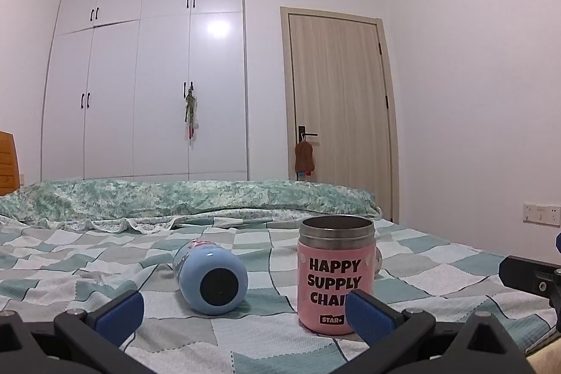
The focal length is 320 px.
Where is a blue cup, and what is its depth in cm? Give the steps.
Pixel: (211, 280)
Endpoints: (180, 287), (243, 263)
Size in pixels = √((243 − 180)² + (287 − 263)²) = 67 px
Physical size ≈ 7.8 cm
Distance from the camera = focal length × physical size / size in pixels = 320 × 7.8 / 67 = 37.3 cm
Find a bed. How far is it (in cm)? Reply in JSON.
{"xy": [34, 287], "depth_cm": 37.9}
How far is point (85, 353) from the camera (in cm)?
6.9
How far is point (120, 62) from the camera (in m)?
2.16
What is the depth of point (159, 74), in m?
2.19
